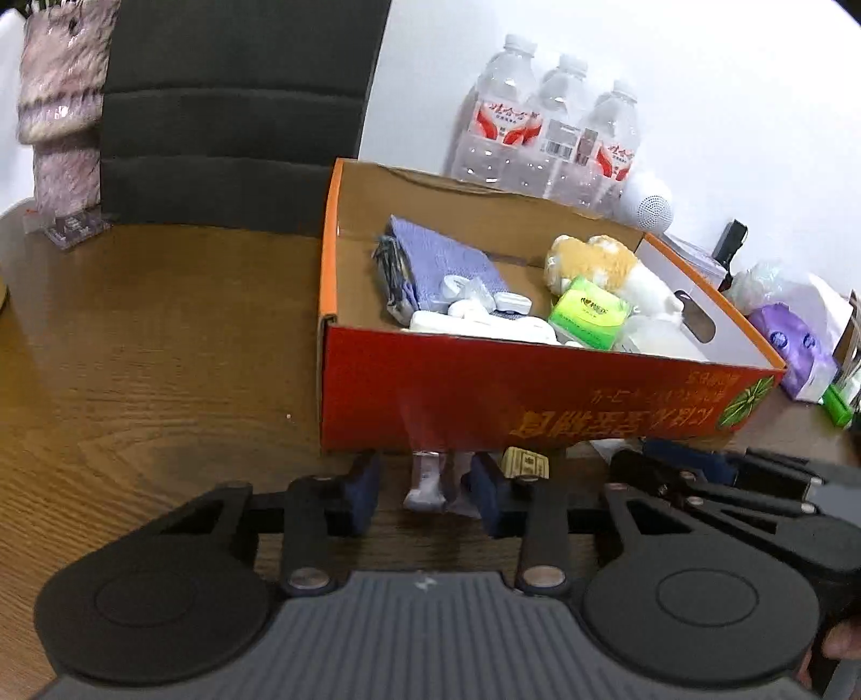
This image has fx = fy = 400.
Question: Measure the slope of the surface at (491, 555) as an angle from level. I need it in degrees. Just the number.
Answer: 0

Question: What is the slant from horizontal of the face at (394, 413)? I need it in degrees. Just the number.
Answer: 87

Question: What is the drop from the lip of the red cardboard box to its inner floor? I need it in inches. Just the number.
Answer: 2.8

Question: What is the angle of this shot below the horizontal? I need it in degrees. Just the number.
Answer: 37

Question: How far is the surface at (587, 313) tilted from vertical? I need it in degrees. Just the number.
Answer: 78

